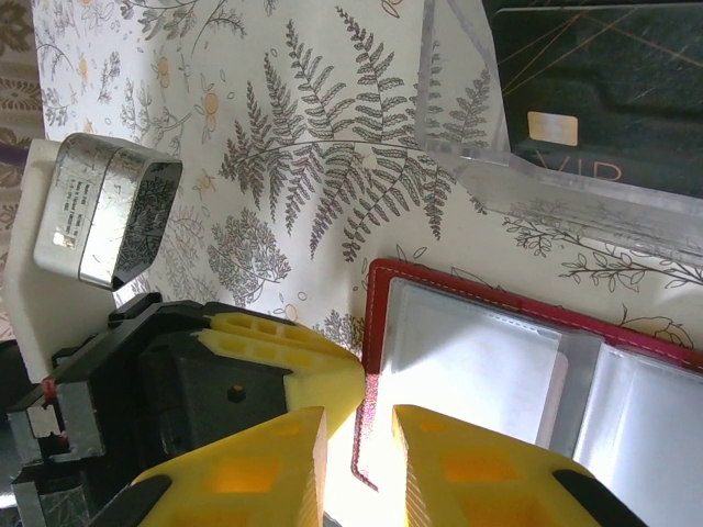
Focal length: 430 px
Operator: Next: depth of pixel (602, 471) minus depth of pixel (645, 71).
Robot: 1.9 in
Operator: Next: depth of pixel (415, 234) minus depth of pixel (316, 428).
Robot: 3.1 in
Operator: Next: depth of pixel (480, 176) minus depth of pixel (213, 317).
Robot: -1.7 in
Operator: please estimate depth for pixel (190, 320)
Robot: 6.5 in
